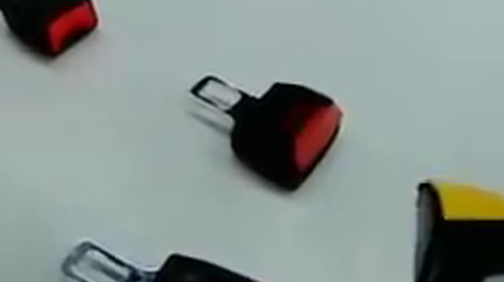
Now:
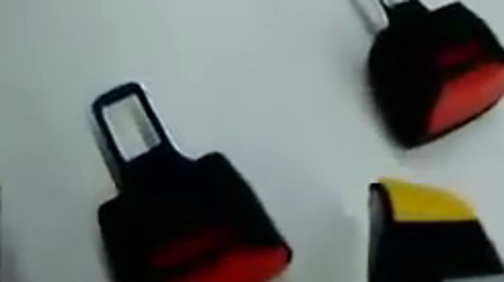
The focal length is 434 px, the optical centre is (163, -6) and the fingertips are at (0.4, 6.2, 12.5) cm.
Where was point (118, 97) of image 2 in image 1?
[79, 257]
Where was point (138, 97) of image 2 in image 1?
[94, 250]
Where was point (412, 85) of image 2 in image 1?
[273, 150]
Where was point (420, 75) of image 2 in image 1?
[275, 141]
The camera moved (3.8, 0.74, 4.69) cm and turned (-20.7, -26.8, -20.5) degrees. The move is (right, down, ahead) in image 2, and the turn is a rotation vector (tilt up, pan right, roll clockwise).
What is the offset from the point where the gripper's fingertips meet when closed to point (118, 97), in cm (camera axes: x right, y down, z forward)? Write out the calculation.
In image 1: (79, 257)
Lens distortion: too large to triangulate
Estimated depth ≈ 16.3 cm
Right of the camera = (x − centre x) × depth ÷ focal length = (118 − 163) × 16.3 ÷ 434 = -1.7 cm
Down from the camera = (y − centre y) × depth ÷ focal length = (97 − (-6)) × 16.3 ÷ 434 = 3.9 cm
From the fingertips = (right, down, depth) − fingertips = (-1.7, 3.9, 16.3) − (0.4, 6.2, 12.5) = (-2.1, -2.3, 3.8) cm
If I closed now, would that point be between the fingertips? no
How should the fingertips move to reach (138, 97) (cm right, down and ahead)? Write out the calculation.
In image 1: (94, 250)
Lens distortion: too large to triangulate
Estimated depth ≈ 16.2 cm
Right of the camera = (x − centre x) × depth ÷ focal length = (138 − 163) × 16.2 ÷ 434 = -0.9 cm
Down from the camera = (y − centre y) × depth ÷ focal length = (97 − (-6)) × 16.2 ÷ 434 = 3.8 cm
From the fingertips = (right, down, depth) − fingertips = (-0.9, 3.8, 16.2) − (0.4, 6.2, 12.5) = (-1.3, -2.4, 3.7) cm
If I closed now, would that point be between the fingertips? no
